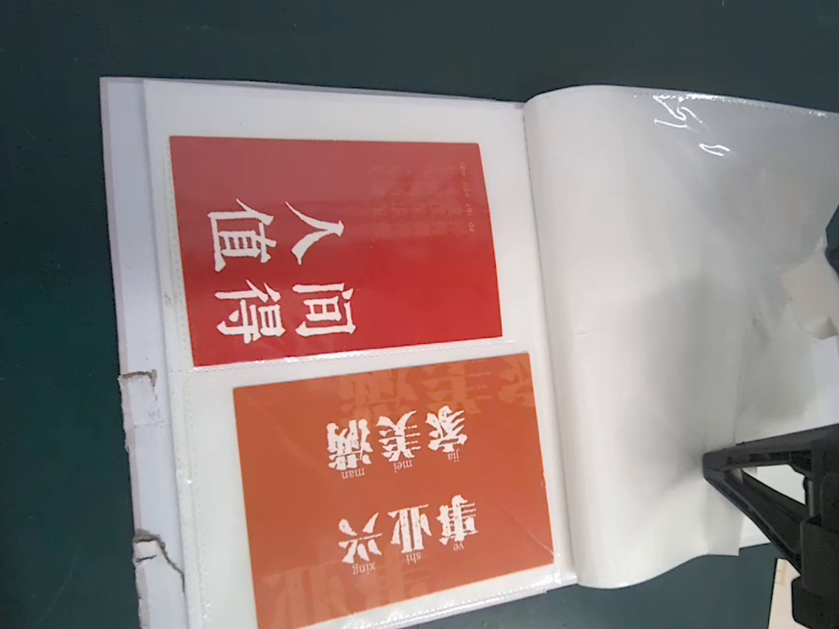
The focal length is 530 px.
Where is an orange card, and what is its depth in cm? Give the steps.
Location: (391, 466)
Endpoints: (246, 513), (544, 476)
Span in the image = √((544 − 246)² + (513 − 476)²) = 300 px
Real span ≈ 14.0 cm
Distance from the camera = focal length × real span / span in the image = 530 × 14.0 / 300 = 24.7 cm
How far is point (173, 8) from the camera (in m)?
0.23
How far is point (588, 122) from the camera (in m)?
0.27
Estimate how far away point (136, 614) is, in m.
0.22
